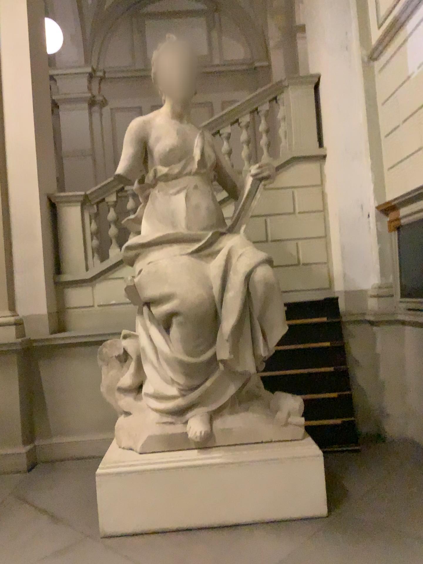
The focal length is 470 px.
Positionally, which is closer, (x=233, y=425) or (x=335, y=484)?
(x=233, y=425)

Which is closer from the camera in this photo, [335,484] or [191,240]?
[191,240]

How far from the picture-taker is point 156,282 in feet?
10.8

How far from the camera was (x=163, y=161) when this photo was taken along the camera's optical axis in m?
3.68

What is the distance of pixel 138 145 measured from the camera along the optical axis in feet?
12.1

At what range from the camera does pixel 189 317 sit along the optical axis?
3.13 metres

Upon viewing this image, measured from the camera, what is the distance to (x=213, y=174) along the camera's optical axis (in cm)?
408

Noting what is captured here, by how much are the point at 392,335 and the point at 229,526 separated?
8.41ft

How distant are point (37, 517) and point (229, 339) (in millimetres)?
2064

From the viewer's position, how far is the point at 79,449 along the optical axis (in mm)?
4812

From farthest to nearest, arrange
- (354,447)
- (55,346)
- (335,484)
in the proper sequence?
(55,346) → (354,447) → (335,484)

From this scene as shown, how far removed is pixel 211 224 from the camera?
3699mm

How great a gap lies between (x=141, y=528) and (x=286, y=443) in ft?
3.85

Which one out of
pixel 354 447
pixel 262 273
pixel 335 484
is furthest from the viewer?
pixel 354 447

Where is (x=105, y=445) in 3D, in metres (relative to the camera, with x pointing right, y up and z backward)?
(-1.08, -1.74, -4.84)

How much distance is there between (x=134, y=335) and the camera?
3725 millimetres

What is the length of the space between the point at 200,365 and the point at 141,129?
190 cm

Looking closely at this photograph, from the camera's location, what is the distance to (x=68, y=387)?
16.2ft

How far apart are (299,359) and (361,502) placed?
1568 millimetres

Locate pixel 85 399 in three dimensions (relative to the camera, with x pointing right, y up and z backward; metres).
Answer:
(-1.31, -1.30, -4.95)

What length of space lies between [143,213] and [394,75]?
9.11 feet

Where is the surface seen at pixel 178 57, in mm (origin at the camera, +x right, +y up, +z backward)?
(-252, 1713, -3682)

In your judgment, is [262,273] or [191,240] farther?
[191,240]
